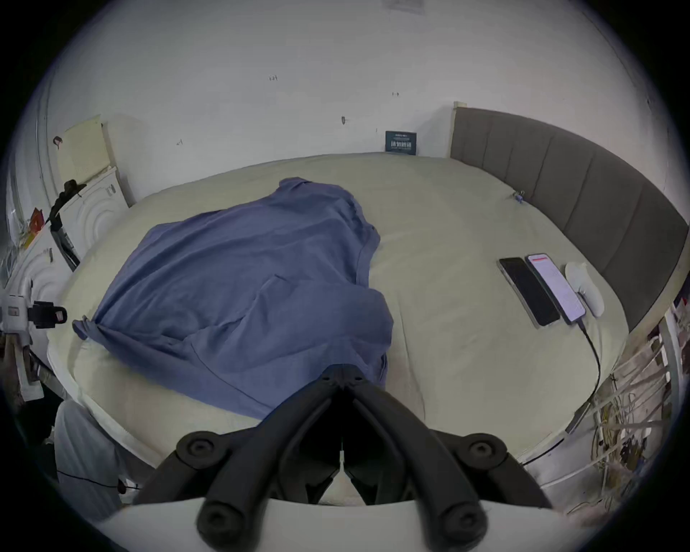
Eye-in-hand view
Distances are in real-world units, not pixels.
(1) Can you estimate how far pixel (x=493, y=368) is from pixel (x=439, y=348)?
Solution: Estimated: 7.4 centimetres.
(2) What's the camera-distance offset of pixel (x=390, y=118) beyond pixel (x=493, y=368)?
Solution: Roughly 66.6 centimetres farther from the camera.
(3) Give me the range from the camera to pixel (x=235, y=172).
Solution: Around 85.4 centimetres.
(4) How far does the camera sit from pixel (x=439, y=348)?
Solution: Roughly 20.6 centimetres from the viewpoint.
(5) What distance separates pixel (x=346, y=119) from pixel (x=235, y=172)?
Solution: I'd say 62.7 centimetres.
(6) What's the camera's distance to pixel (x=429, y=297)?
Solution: 25.7 centimetres, roughly.
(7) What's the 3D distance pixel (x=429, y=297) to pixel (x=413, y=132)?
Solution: Roughly 106.6 centimetres.
